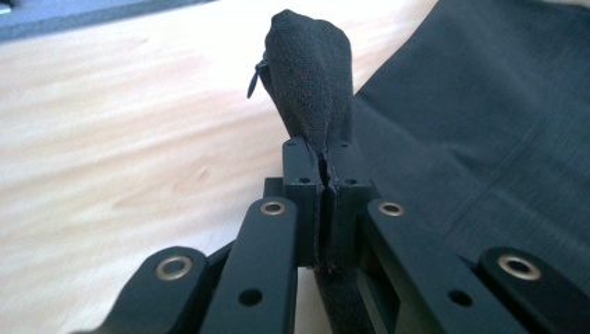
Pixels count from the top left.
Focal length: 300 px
Depth to point (260, 110), please. No need to be exact. 10 in
Measure the straight-line distance from point (192, 41) to point (260, 110). No need to be exact. 4 in
Is it more than 4 in from the camera to point (469, 106)? Yes
